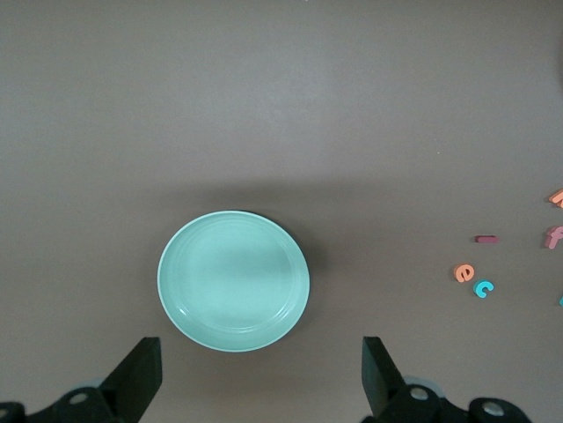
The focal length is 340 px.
### Still short of the green plate at 233,273 after the jaws advance 600 mm straight ahead?
(A) Yes
(B) No
B

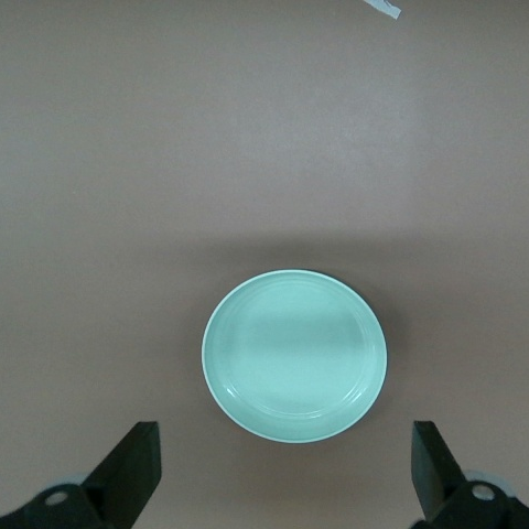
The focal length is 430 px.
### Still short of the green plate at 294,347 after the jaws advance 400 mm straight ahead?
(A) Yes
(B) No
B

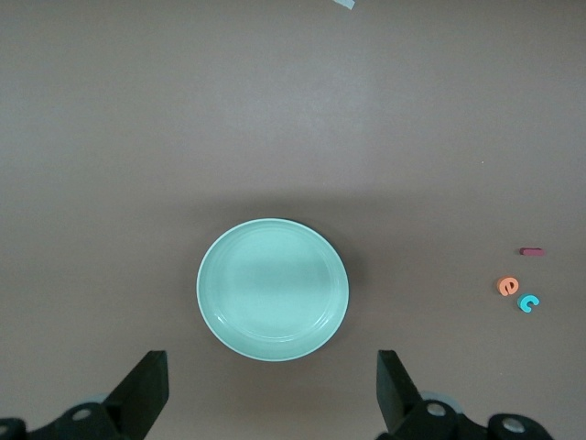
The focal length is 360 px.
### Still short of the green plate at 273,280 after the jaws advance 100 mm straight ahead?
(A) No
(B) Yes
B

